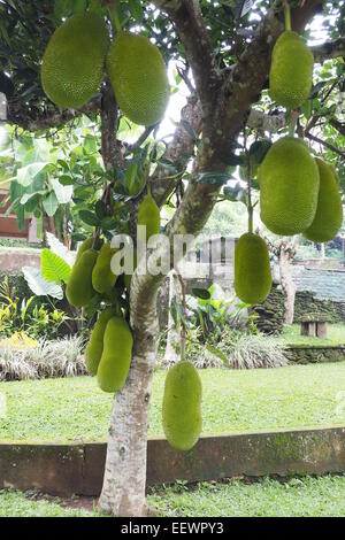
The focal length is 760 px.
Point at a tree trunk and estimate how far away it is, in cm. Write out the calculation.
Position in the image: (131, 417)
Edges: (122, 516), (156, 284)
Span in the image = sqrt((156 - 122)**2 + (516 - 284)**2) = 234 px
True span ~ 132.4 cm
Depth = focal length * true span / span in the image = 760 * 132.4 / 234 = 430.0 cm
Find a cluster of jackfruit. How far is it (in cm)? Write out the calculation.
Position in the image: (108, 321)
Edges: (87, 239), (116, 391)
Span in the image = sqrt((116 - 87)**2 + (391 - 239)**2) = 155 px
True span ~ 76.1 cm
Depth = focal length * true span / span in the image = 760 * 76.1 / 155 = 373.1 cm
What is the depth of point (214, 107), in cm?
301.2
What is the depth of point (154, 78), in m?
2.596
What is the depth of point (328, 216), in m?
2.666
